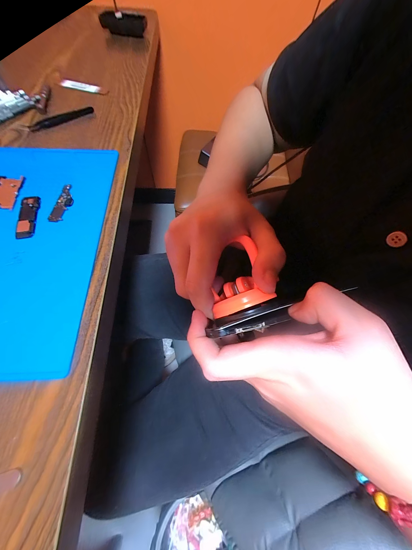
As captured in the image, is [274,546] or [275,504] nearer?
[274,546]

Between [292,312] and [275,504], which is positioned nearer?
[292,312]

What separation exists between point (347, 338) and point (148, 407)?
0.425m

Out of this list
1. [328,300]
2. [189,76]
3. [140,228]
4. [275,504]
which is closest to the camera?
[328,300]

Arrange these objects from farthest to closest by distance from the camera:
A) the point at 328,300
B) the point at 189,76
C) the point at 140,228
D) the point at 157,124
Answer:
the point at 140,228
the point at 157,124
the point at 189,76
the point at 328,300

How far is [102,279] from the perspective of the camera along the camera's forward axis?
9.28 inches

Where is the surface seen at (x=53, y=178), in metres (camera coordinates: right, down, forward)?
(-0.220, -0.140, 0.292)

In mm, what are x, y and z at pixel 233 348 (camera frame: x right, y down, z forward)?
(18, 49, 134)

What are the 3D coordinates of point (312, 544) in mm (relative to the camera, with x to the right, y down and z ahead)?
(156, 395, 298)

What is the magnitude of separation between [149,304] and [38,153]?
0.298m

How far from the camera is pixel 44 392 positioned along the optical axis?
18.7cm

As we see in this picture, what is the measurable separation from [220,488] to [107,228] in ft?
1.720

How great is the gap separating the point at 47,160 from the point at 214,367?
380 mm

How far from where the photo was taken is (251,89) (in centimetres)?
29.4

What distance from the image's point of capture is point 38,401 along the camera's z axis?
0.184 meters

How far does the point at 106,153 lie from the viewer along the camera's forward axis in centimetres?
32.2

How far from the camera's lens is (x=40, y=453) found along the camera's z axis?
169 mm

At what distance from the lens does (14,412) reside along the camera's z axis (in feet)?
0.592

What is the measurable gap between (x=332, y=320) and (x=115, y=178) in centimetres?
32.8

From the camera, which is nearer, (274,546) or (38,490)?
(38,490)

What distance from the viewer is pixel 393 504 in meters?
0.123

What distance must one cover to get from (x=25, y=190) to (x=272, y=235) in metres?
0.338

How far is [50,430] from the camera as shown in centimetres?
17.6
